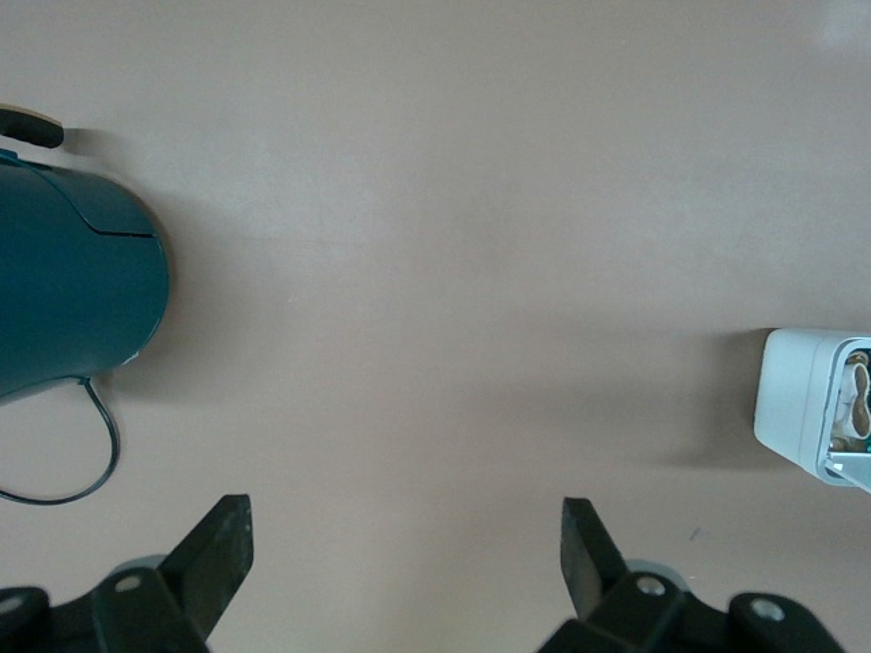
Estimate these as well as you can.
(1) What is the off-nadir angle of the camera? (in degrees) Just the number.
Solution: 8
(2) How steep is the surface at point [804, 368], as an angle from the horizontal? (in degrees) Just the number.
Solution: 89
